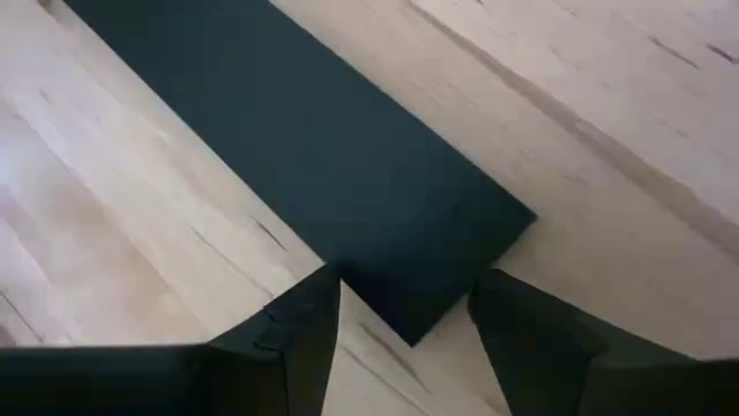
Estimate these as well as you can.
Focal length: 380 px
Q: Calculate the distance from the spot at pixel x=472, y=75 to the spot at pixel x=404, y=310. Measure in centimeters.
A: Close to 6.6 cm.
Q: Judging from the image, how far is the spot at pixel x=489, y=394 from the spot at pixel x=260, y=178, in centimeters?
A: The distance is about 9.1 cm.
Q: Say the depth of the spot at pixel x=472, y=75. Measure in centimeters.
A: Roughly 9.9 cm from the viewpoint.
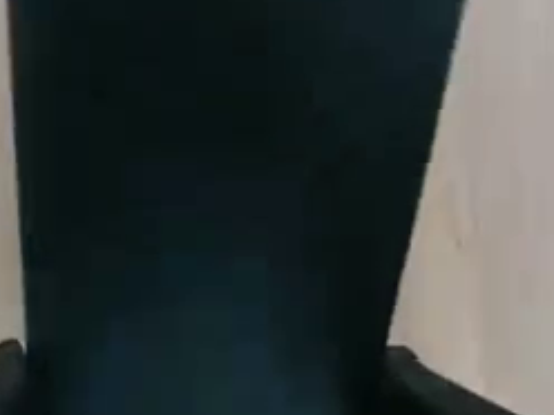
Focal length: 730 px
Q: Calculate the distance from the spot at pixel x=83, y=155 to the spot at pixel x=97, y=117. Measure in centimeters.
A: Close to 0.5 cm.
Q: Judging from the image, how far is the spot at pixel x=65, y=59 from the spot at pixel x=423, y=407, in centimeters?
A: The distance is about 5.7 cm.
Q: Say the depth of the spot at pixel x=97, y=117. Measure in centimeters.
A: Roughly 7.4 cm from the viewpoint.
